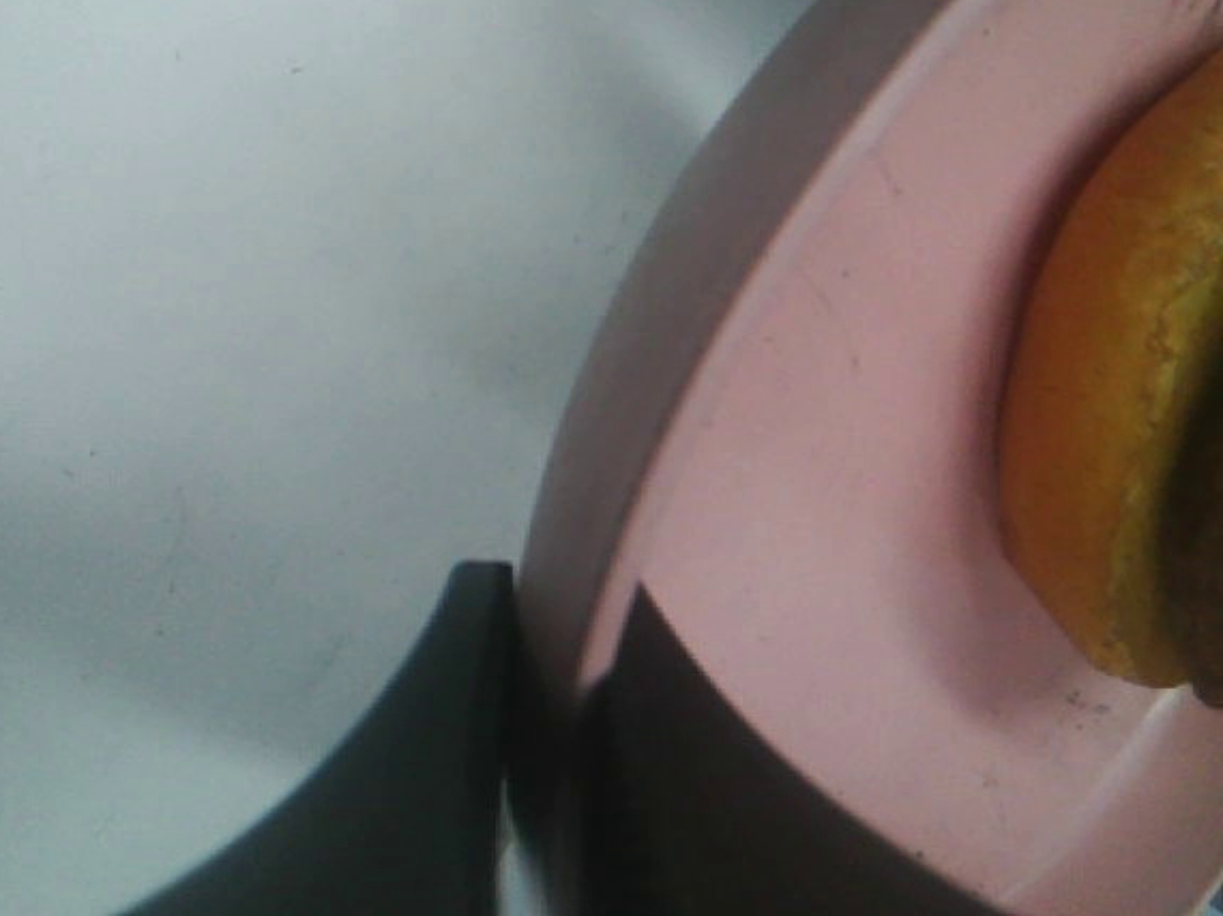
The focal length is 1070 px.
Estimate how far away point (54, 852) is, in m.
0.261
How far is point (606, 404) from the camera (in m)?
0.087
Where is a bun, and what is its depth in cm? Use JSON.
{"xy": [1116, 425], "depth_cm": 12.3}
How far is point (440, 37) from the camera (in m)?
0.251
